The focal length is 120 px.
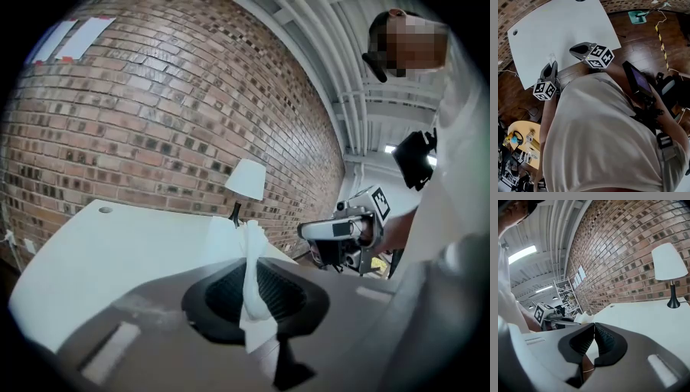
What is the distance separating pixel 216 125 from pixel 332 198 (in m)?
2.787

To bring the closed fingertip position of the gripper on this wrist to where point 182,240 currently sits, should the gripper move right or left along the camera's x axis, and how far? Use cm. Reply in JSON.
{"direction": "left", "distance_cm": 23.8}

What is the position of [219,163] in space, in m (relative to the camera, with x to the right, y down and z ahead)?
(-0.165, -0.198, 0.615)

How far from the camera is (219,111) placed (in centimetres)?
51.8

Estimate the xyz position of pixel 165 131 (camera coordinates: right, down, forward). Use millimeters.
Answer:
(-372, -307, 408)

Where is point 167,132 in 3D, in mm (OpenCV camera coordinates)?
(-366, -301, 414)

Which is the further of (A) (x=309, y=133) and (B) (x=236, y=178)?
(A) (x=309, y=133)

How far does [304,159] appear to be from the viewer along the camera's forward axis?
1.121 meters

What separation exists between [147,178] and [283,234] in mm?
1319

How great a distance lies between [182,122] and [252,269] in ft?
2.060

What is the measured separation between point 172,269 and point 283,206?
3.396 feet

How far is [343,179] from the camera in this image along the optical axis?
2.657 m

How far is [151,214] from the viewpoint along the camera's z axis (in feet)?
1.377

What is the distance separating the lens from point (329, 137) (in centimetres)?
143.5

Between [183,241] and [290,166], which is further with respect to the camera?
[290,166]

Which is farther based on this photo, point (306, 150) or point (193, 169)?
point (306, 150)

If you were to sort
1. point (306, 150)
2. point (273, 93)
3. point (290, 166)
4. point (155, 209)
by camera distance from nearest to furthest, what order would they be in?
point (155, 209) → point (273, 93) → point (290, 166) → point (306, 150)

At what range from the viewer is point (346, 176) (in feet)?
8.546

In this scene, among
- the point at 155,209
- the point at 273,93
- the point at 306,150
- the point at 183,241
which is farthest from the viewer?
the point at 306,150

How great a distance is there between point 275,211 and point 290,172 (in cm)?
39.0

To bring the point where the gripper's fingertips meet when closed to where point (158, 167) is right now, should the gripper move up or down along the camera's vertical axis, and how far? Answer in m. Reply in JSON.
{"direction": "up", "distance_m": 0.202}

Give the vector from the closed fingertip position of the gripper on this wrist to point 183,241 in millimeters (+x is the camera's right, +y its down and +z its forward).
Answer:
(-231, 88, 240)

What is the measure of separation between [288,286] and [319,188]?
1844 millimetres

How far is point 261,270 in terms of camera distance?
0.316ft

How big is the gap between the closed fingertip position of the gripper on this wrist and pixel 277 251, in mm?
459

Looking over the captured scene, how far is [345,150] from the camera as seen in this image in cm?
213.9

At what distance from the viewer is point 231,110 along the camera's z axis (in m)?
0.553
